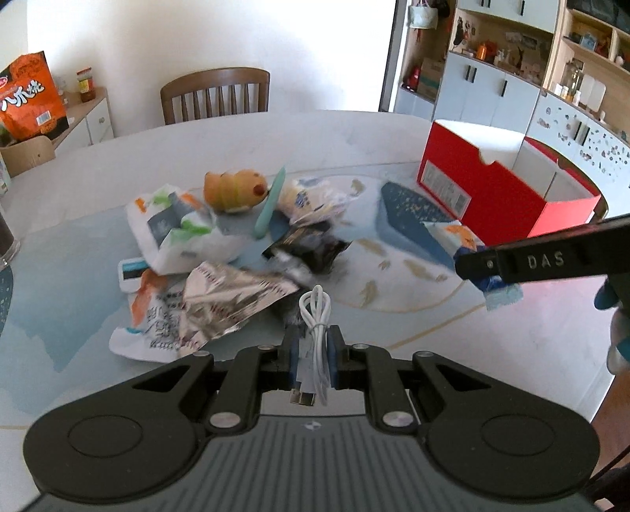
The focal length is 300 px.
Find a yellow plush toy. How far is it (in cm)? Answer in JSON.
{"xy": [241, 191], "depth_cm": 31.4}
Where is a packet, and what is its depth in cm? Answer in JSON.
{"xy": [314, 244], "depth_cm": 27.0}
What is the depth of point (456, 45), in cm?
190.1
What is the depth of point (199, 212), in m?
0.255
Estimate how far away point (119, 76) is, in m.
0.823
